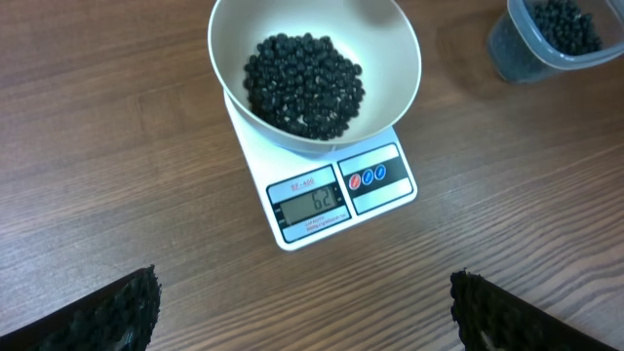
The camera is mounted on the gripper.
Q1. What tool-frame translation puts the tip on the bowl near (367, 27), in cm? Digits only. Positive means right and down and forward.
A1. [5.1, -6.7, 25.8]

